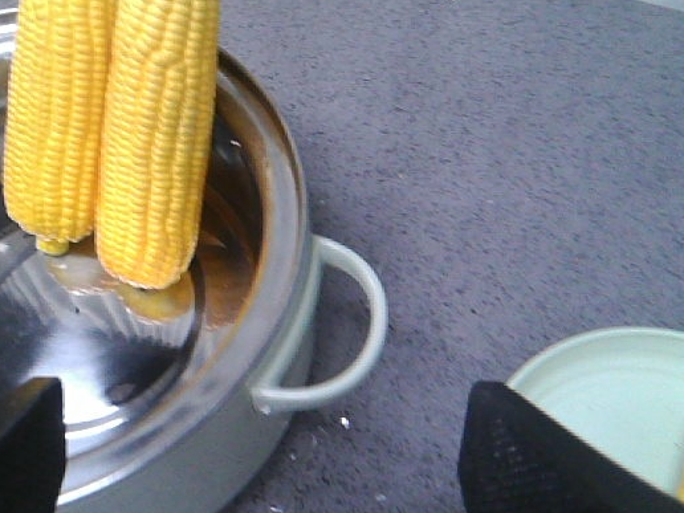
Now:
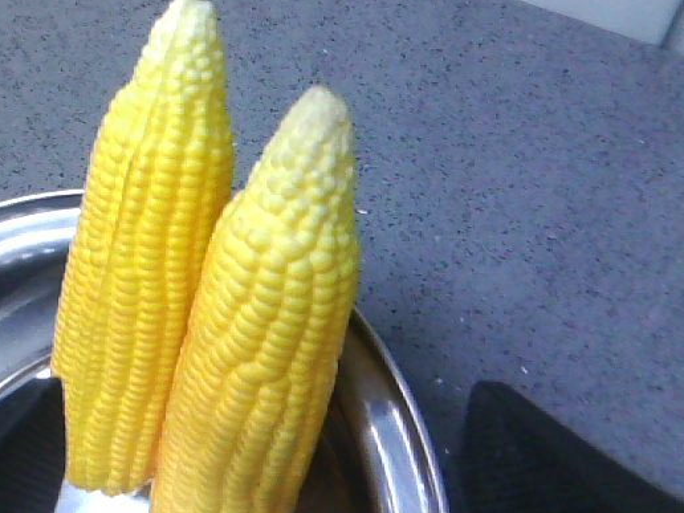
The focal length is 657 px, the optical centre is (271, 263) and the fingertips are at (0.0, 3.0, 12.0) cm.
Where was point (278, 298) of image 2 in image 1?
out of view
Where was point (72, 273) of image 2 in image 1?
[22, 31]
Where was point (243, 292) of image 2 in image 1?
out of view
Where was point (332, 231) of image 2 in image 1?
out of view
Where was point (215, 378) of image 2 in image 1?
[137, 71]
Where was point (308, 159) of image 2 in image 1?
out of view
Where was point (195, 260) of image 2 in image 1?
[110, 9]
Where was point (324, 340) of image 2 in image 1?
[204, 32]
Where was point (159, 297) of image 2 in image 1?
[88, 40]
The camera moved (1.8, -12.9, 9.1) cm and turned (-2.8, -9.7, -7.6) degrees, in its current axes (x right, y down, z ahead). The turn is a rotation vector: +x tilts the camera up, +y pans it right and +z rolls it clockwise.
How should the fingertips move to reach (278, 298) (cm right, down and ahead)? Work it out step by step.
Same point in image 1: out of view, so can't triangulate
Depth by eye ≈ 16.4 cm
Right of the camera = (x − centre x) × depth / focal length = (278 − 271) × 16.4 / 657 = 0.2 cm
Down from the camera = (y − centre y) × depth / focal length = (298 − 263) × 16.4 / 657 = 0.9 cm
Offset = (right, down, depth) − fingertips = (0.2, 0.9, 16.4) − (0.0, 3.0, 12.0) = (0.2, -2.1, 4.4) cm
Between the fingers? no
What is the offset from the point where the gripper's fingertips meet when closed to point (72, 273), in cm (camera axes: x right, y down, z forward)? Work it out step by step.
Same point in image 1: (22, 31)
Lens distortion: small
Without the rotation = (22, 31) rotated by (2.8, 9.7, 7.6) degrees = (172, -18)
Parallax in y = -18 − 273 = -291 px
Pixels from centre = -18 − 263 = -281 px
Depth = (focal length × move down − pixels from centre × move ahead) / parallax = (657 × (-12.9) − (-281) × 9.1) / (-291) = (-8475.3 − (-2557.1)) / (-291) = -5918.2 / (-291) = 20.3 cm
Right of the camera = (x − centre x) × depth / focal length = (72 − 271) × 20.3 / 657 = -6.1 cm
Down from the camera = (y − centre y) × depth / focal length = (273 − 263) × 20.3 / 657 = 0.3 cm
Offset = (right, down, depth) − fingertips = (-6.1, 0.3, 20.3) − (0.0, 3.0, 12.0) = (-6.1, -2.7, 8.3) cm
Between the fingers? no
